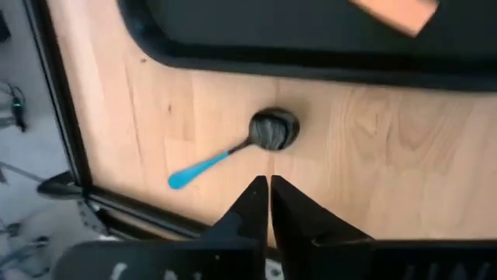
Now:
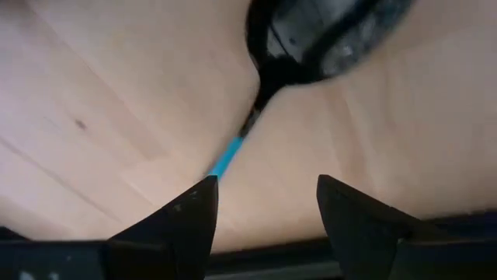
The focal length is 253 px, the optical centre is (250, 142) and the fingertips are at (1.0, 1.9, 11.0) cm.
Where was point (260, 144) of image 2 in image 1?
[234, 161]
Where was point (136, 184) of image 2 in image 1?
[168, 148]
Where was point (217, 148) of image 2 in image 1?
[216, 152]
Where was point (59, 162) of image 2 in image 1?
[144, 117]
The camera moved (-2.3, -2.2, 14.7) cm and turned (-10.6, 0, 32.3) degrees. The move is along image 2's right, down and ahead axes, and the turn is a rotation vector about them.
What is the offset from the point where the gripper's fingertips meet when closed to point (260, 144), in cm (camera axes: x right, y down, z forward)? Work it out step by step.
Same point in image 1: (234, 161)
Lens distortion: small
With the camera's turn undone = (234, 161) rotated by (10.6, 0, -32.3) degrees = (234, 122)
Parallax in x = 234 - 260 = -26 px
Pixels from centre = 234 - 250 = -16 px
Depth = (focal length · move right - pixels from centre · move ahead) / parallax = (253 · (-2.3) - (-16) · 14.7) / (-26) = (-581.9 - (-235.2)) / (-26) = -346.7 / (-26) = 13.3 cm
Right of the camera = (x - centre x) · depth / focal length = (260 - 250) · 13.3 / 253 = 0.5 cm
Down from the camera = (y - centre y) · depth / focal length = (144 - 142) · 13.3 / 253 = 0.1 cm
From the fingertips = (right, down, depth) - fingertips = (0.5, 0.1, 13.3) - (1.0, 1.9, 11.0) = (-0.5, -1.8, 2.3) cm
Between the fingers? no
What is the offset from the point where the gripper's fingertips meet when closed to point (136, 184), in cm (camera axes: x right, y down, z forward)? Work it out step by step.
Same point in image 1: (168, 148)
Lens distortion: small
With the camera's turn undone = (168, 148) rotated by (10.6, 0, -32.3) degrees = (171, 146)
Parallax in y = 146 - 184 = -38 px
Pixels from centre = 146 - 142 = 4 px
Depth = (focal length · move down - pixels from centre · move ahead) / parallax = (253 · (-2.2) - 4 · 14.7) / (-38) = (-556.6 - 58.8) / (-38) = -615.4 / (-38) = 16.2 cm
Right of the camera = (x - centre x) · depth / focal length = (136 - 250) · 16.2 / 253 = -7.3 cm
Down from the camera = (y - centre y) · depth / focal length = (184 - 142) · 16.2 / 253 = 2.7 cm
From the fingertips = (right, down, depth) - fingertips = (-7.3, 2.7, 16.2) - (1.0, 1.9, 11.0) = (-8.3, 0.8, 5.2) cm
Between the fingers? no
